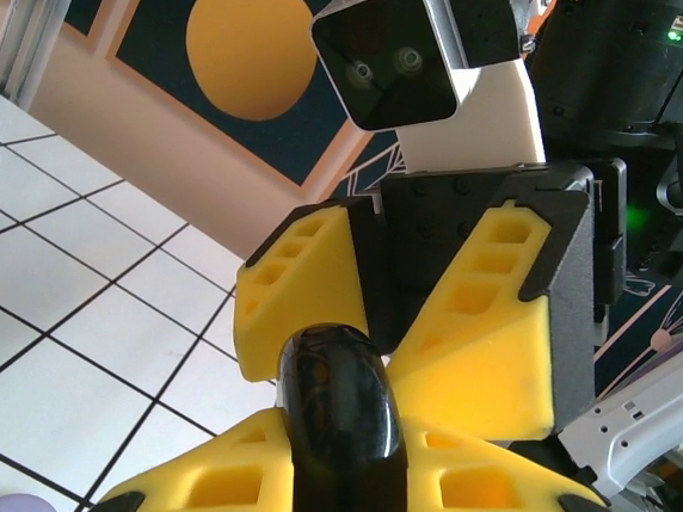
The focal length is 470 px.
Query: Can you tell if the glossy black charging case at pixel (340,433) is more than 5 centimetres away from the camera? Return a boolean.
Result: True
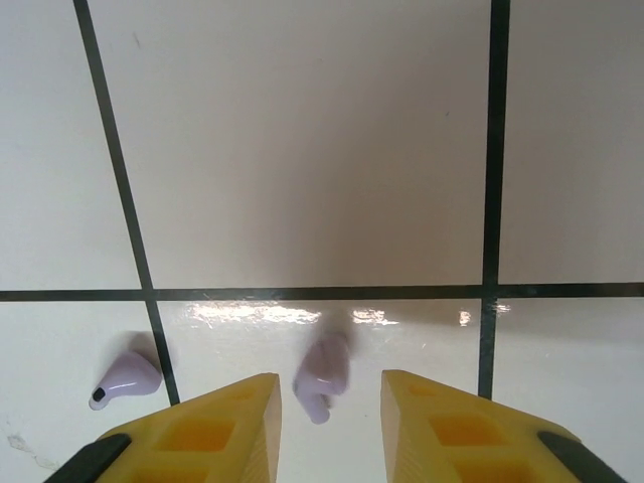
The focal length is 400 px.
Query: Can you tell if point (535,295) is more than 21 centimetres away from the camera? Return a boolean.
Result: False
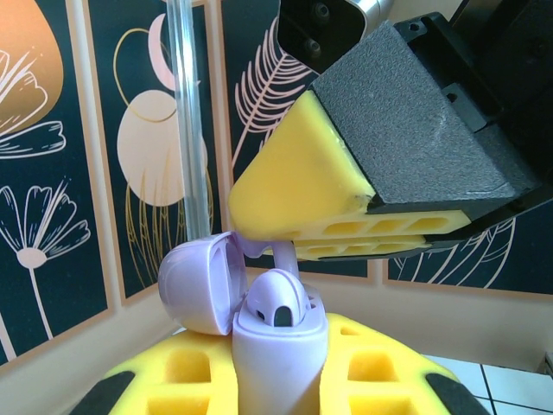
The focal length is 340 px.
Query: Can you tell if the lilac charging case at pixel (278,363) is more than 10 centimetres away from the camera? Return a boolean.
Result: False
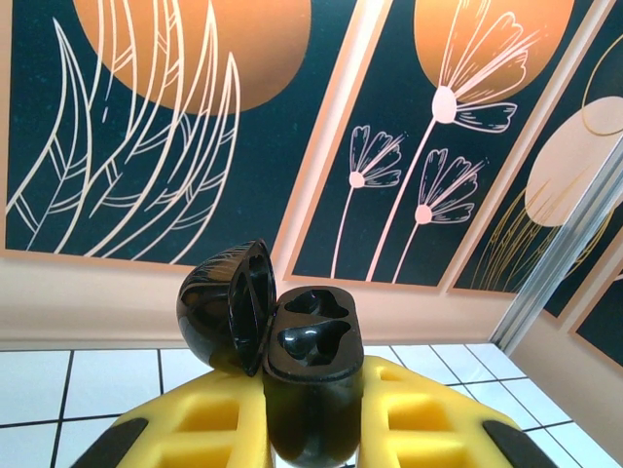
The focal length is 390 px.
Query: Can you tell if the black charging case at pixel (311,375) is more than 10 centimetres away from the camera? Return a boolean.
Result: False
